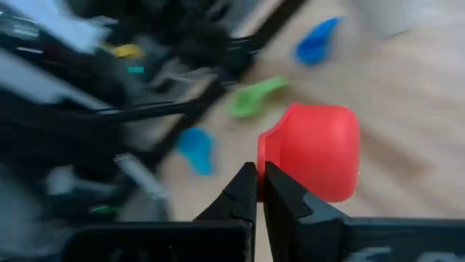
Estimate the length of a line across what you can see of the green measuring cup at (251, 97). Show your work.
Actual size ≈ 11.7 cm
Edge pixels: (233, 115), (272, 78)
Apparent size = √((272 − 233)² + (115 − 78)²) = 54 px
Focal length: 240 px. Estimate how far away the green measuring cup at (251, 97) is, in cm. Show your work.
Depth = focal length × actual size / apparent size = 240 × 11.7 / 54 = 52.0 cm
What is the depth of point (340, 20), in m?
0.493
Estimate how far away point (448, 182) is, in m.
0.268
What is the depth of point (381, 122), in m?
0.345
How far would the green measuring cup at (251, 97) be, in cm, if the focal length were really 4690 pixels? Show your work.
Depth = focal length × actual size / apparent size = 4690 × 11.7 / 54 = 1016.2 cm
